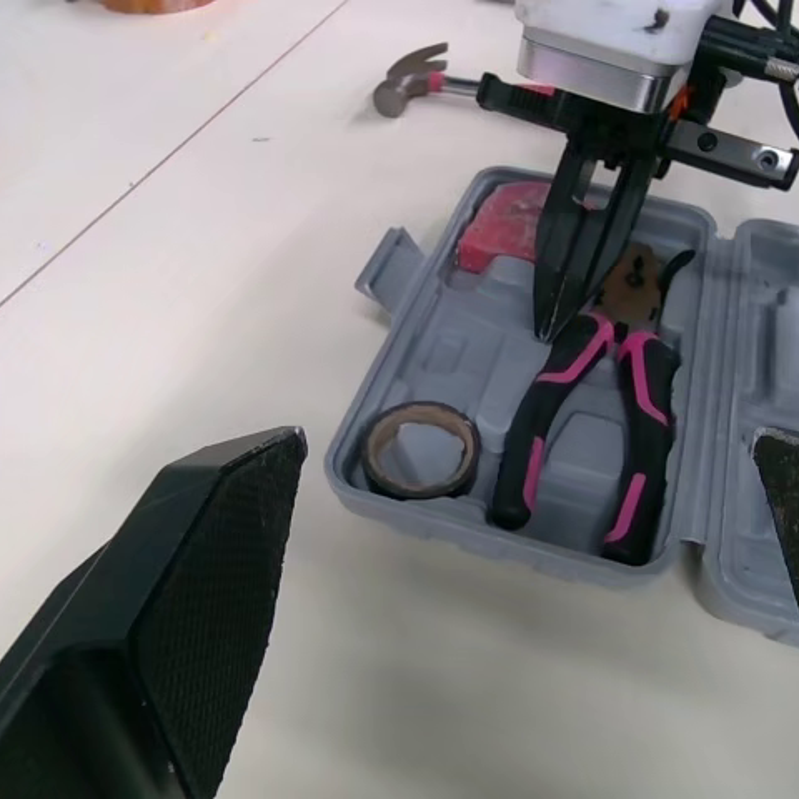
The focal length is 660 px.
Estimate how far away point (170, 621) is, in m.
0.061
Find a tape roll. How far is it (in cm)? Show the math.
Position in the image: (435, 415)
Edge pixels: (362, 450), (480, 450)
Size in pixels = 480 - 362 = 118 px
Actual size: about 4.2 cm
Distance from the camera = focal length * actual size / size in pixels = 660 * 4.2 / 118 = 23.5 cm
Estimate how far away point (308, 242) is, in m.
0.319
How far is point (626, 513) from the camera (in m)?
0.215
